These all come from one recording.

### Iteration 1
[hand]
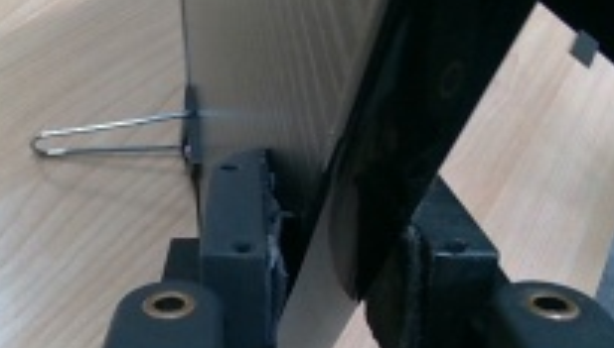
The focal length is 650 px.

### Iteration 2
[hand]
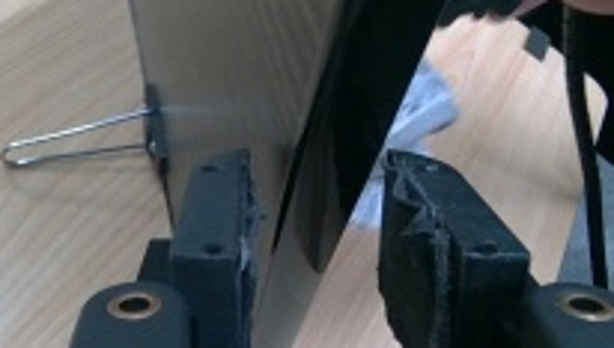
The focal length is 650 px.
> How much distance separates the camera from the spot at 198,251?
roughly 0.082 m
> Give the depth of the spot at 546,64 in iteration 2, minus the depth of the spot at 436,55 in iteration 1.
0.514 m
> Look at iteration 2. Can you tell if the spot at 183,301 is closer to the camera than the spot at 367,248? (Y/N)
Y
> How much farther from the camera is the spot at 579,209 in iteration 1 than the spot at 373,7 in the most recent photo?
0.374 m
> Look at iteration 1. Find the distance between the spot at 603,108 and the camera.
roughly 0.528 m
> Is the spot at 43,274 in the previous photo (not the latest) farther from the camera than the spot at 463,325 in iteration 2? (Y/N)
Y
